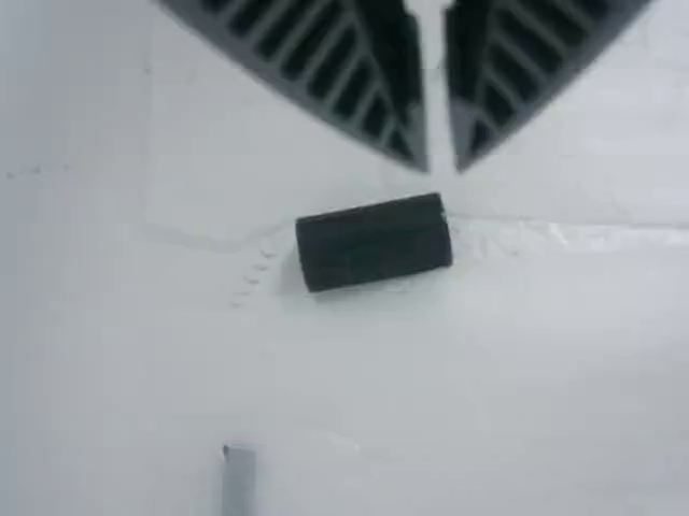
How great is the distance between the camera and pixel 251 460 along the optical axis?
0.269m

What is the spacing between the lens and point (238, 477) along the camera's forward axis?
270 mm

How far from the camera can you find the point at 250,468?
0.885 ft

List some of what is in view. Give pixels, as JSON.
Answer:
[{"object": "sleeve", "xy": [371, 241]}]

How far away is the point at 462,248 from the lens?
0.235 m
